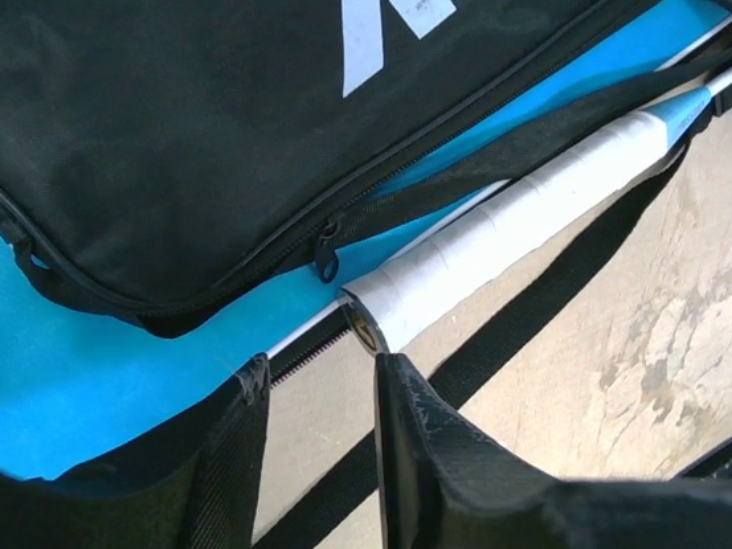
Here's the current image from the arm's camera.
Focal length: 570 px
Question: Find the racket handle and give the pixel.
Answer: [508, 213]

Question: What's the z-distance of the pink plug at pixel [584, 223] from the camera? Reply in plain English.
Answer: I don't see the pink plug anywhere in the frame.

